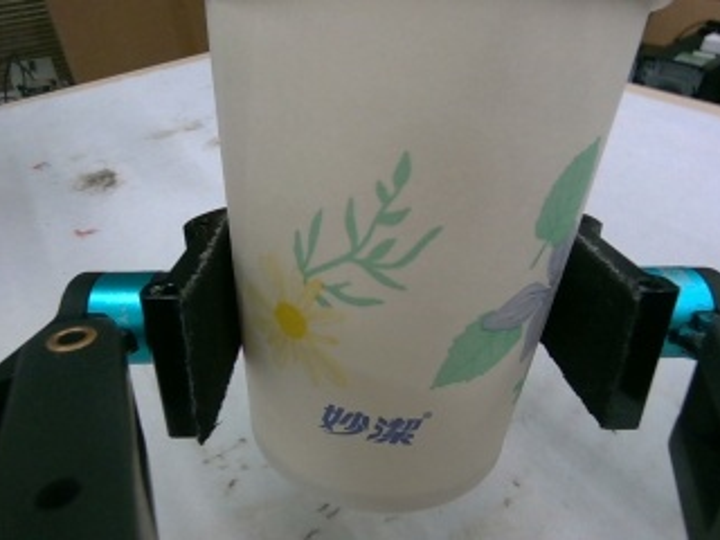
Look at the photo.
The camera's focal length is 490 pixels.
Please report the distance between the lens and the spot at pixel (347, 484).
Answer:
0.091 m
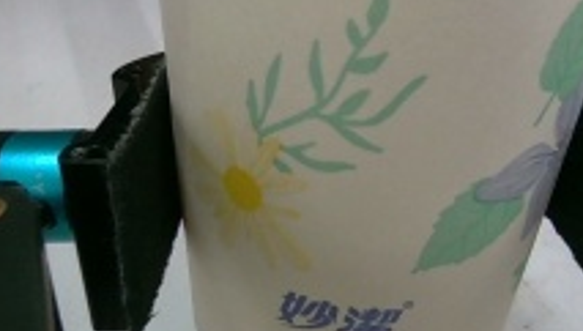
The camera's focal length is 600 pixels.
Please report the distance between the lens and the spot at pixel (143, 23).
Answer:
0.308 m
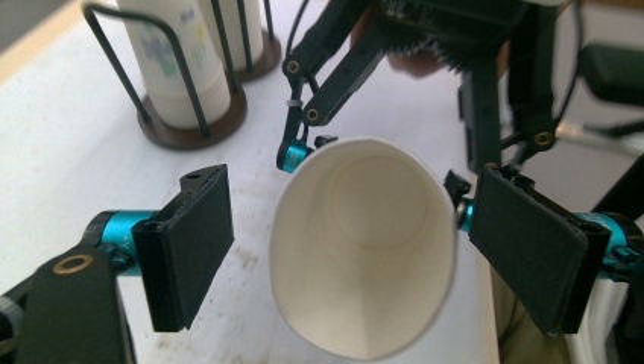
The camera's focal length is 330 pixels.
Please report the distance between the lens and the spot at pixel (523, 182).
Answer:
0.088 m
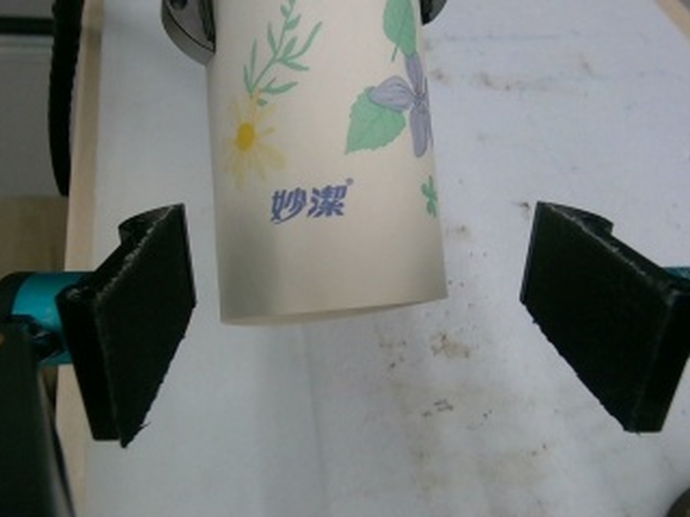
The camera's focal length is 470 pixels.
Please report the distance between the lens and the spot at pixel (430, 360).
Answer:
0.240 m
